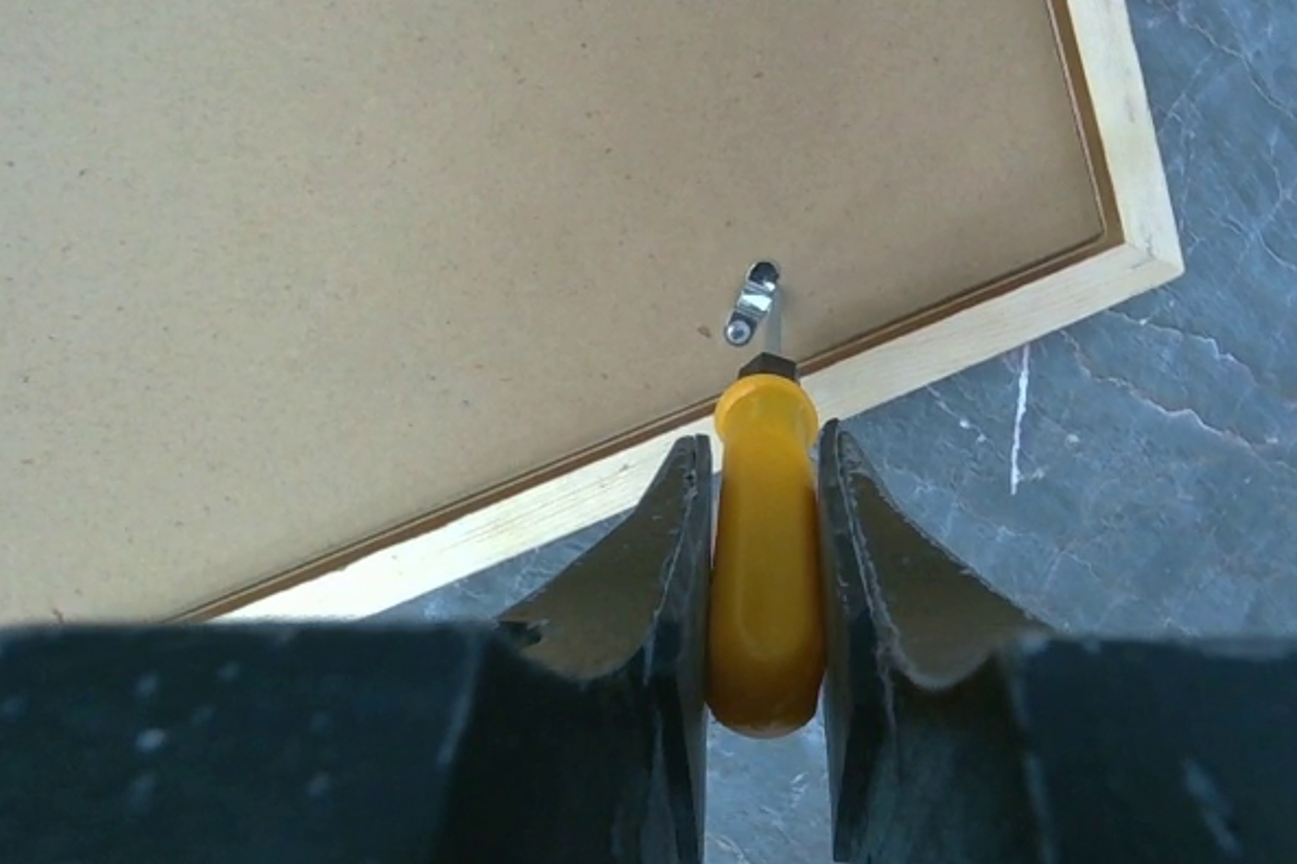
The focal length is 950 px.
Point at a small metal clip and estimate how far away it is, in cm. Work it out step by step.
Location: (755, 298)
Endpoints: (736, 346), (771, 264)
Size in the image = √((771 − 736)² + (346 − 264)²) = 89 px
Actual size ≈ 2.3 cm
Depth = focal length × actual size ÷ size in the image = 950 × 2.3 ÷ 89 = 24.6 cm
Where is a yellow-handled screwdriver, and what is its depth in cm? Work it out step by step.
Location: (768, 578)
Endpoints: (716, 544), (819, 544)
Size in the image = 819 − 716 = 103 px
Actual size ≈ 1.0 cm
Depth = focal length × actual size ÷ size in the image = 950 × 1.0 ÷ 103 = 9.2 cm
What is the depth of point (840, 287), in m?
0.245
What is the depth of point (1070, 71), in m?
0.242
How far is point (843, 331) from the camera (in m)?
0.248
